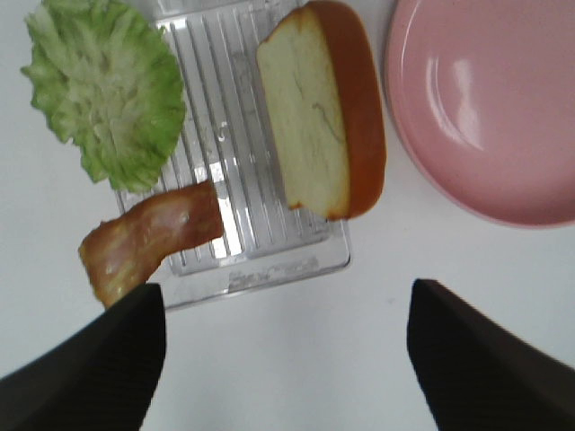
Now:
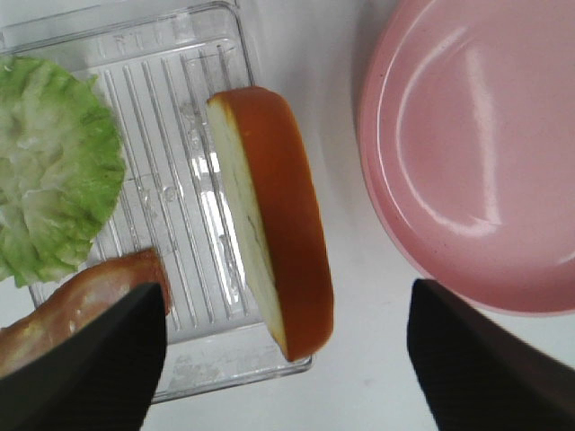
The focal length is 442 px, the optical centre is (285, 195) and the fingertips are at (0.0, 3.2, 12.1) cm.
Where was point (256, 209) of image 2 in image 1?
[331, 84]
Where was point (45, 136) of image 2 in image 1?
[125, 74]
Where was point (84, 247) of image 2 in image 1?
[155, 173]
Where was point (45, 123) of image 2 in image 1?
[125, 64]
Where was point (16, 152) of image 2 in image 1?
[105, 84]
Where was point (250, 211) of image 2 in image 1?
[320, 96]
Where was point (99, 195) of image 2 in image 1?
[164, 131]
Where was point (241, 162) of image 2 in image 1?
[315, 55]
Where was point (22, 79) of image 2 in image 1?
[112, 21]
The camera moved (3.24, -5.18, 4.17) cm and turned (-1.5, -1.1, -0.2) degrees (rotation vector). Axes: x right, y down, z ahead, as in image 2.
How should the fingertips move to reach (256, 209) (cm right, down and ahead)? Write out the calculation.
Match in image 1: (331, 84)
Lens distortion: small
Corrected for the turn = (331, 84) rotated by (1.5, 1.1, 0.2) degrees = (340, 72)
Shift in y = 72 - 209 = -137 px
Pixels from centre = 72 - 195 = -123 px
Depth = (focal length · move down - pixels from centre · move ahead) / shift = (442 · (-5.18) - (-123) · 4.17) / (-137) = (-2289.56 - (-512.91)) / (-137) = -1776.65 / (-137) = 13.0 cm
Right of the camera = (x - centre x) · depth / focal length = (256 - 285) · 13.0 / 442 = -0.9 cm
Down from the camera = (y - centre y) · depth / focal length = (209 - 195) · 13.0 / 442 = 0.4 cm
From the fingertips = (right, down, depth) - fingertips = (-0.9, 0.4, 13.0) - (0.0, 3.2, 12.1) = (-0.9, -2.8, 0.9) cm
Is that point where the fingertips would close? no
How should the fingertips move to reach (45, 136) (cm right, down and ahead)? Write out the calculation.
Match in image 1: (125, 74)
Lens distortion: small
Corrected for the turn = (125, 74) rotated by (1.5, 1.1, 0.2) degrees = (134, 62)
Shift in x = 134 - 45 = 89 px
Pixels from centre = 134 - 285 = -151 px
Depth = (focal length · move right - pixels from centre · move ahead) / shift = (442 · 3.24 - (-151) · 4.17) / 89 = (1432.08 - (-629.67)) / 89 = 2061.75 / 89 = 23.2 cm
Right of the camera = (x - centre x) · depth / focal length = (45 - 285) · 23.2 / 442 = -12.6 cm
Down from the camera = (y - centre y) · depth / focal length = (136 - 195) · 23.2 / 442 = -3.1 cm
From the fingertips = (right, down, depth) - fingertips = (-12.6, -3.1, 23.2) - (0.0, 3.2, 12.1) = (-12.6, -6.3, 11.1) cm
Is that point where the fingertips would close? no
